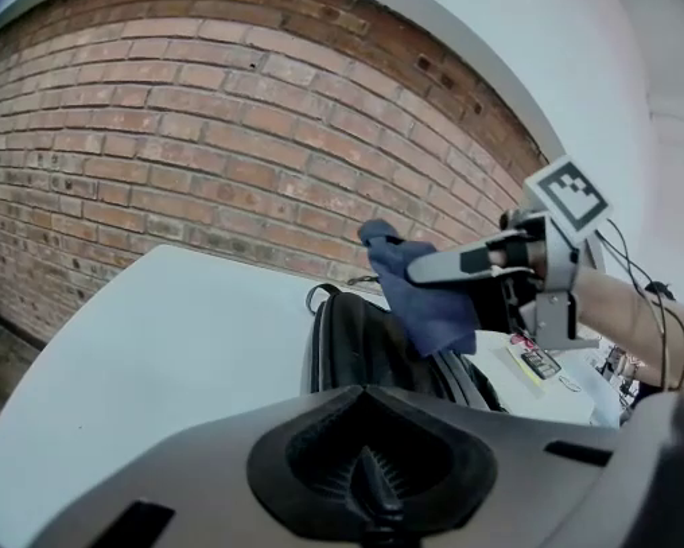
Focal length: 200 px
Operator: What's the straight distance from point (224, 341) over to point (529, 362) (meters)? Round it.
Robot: 0.81 m
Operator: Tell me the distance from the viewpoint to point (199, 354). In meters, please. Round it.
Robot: 0.24 m
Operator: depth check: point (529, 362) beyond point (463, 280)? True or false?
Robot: true
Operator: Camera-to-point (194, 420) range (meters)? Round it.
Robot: 0.17 m
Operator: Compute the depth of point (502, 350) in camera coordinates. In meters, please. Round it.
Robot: 0.55 m
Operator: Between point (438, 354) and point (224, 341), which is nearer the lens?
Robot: point (438, 354)
